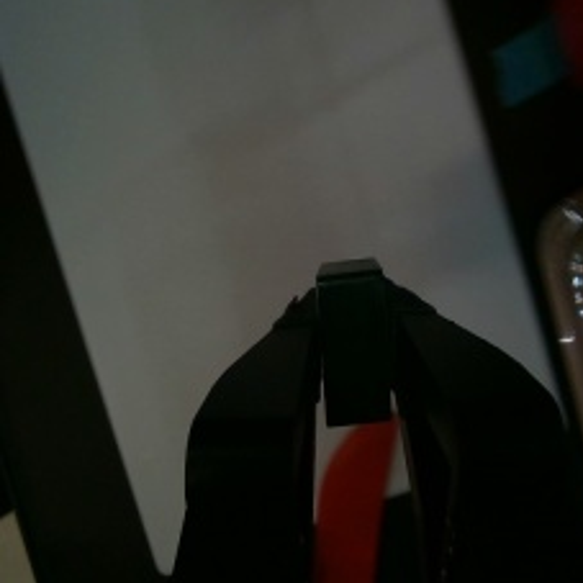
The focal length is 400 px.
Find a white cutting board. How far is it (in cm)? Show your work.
Position in the image: (209, 121)
Opposite edges: (59, 258), (482, 130)
Span in pixels = √((482 − 59)² + (258 − 130)²) = 442 px
Real span ≈ 27.2 cm
Depth = focal length × real span ÷ span in pixels = 400 × 27.2 ÷ 442 = 24.6 cm
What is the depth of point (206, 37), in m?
0.23
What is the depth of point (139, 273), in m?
0.26
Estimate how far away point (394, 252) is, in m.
0.22
